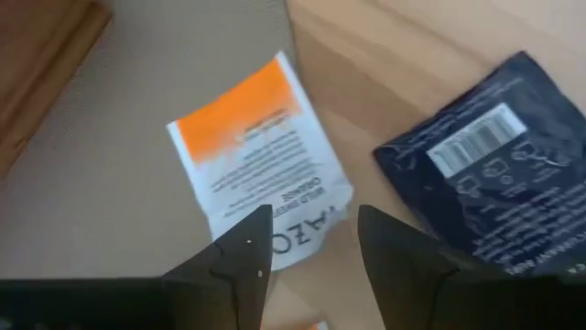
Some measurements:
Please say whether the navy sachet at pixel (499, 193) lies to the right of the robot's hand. Yep
